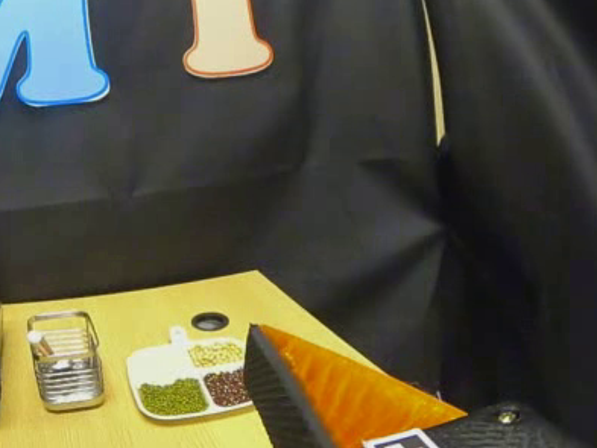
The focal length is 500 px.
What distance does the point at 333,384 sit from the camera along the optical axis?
122mm

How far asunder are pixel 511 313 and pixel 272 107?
60.6 centimetres

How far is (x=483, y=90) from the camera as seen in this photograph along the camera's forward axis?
776 millimetres

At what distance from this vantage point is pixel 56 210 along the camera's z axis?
2.150 ft

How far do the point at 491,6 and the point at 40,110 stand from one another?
2.497 ft

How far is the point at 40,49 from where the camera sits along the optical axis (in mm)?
573

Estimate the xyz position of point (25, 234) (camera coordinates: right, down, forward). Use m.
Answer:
(-0.398, 0.029, 0.640)

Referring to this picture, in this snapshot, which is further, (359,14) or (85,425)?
(359,14)

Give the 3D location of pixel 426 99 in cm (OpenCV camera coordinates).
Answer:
(24.9, -24.2, 86.6)

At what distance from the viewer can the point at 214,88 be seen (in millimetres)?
728

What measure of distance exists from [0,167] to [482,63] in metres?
0.799

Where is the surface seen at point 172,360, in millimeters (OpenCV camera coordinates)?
(-134, 185, 541)

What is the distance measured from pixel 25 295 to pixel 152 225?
0.788 feet

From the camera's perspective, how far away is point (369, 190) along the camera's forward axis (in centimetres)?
87.6

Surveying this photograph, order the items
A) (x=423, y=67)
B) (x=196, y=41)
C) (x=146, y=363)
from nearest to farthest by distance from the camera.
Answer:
(x=146, y=363)
(x=196, y=41)
(x=423, y=67)

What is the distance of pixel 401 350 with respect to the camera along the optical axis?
0.956 m

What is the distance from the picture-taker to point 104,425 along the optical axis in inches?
17.09

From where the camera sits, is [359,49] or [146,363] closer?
[146,363]

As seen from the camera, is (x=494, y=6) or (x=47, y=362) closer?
(x=47, y=362)

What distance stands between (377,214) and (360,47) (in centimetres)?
33.2

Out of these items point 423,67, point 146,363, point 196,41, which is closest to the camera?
point 146,363

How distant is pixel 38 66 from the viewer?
1.901 ft

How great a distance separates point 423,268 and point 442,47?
0.452 meters
